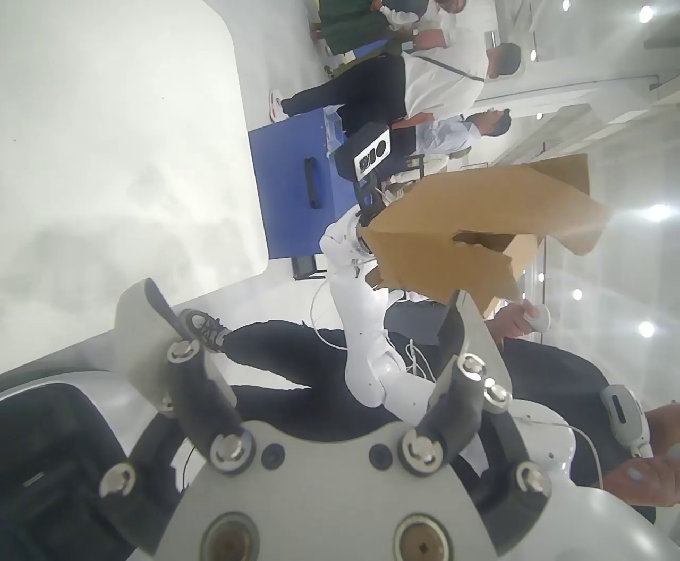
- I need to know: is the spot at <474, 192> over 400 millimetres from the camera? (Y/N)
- N
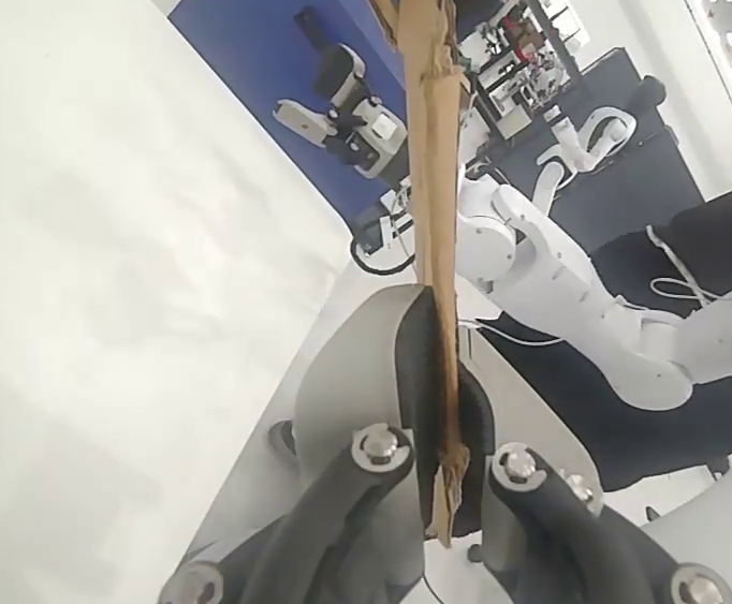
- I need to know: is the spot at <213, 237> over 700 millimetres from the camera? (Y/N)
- N
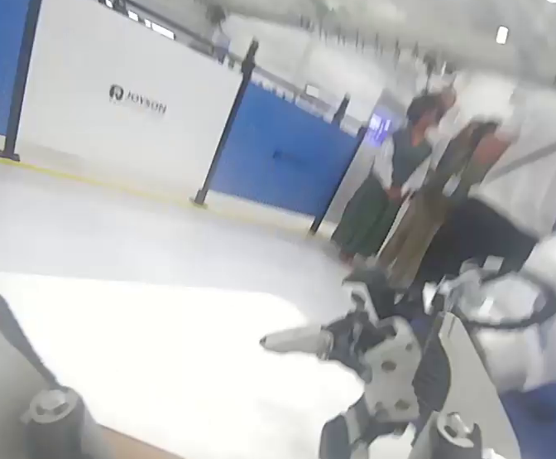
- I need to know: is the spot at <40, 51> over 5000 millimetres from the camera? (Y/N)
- N
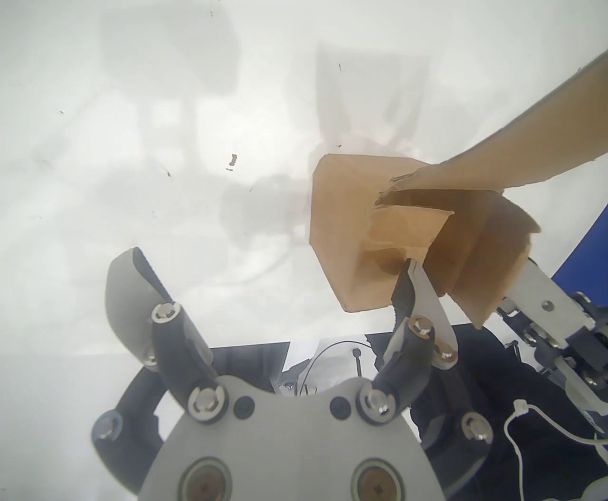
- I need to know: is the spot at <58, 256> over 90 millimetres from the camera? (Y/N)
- Y
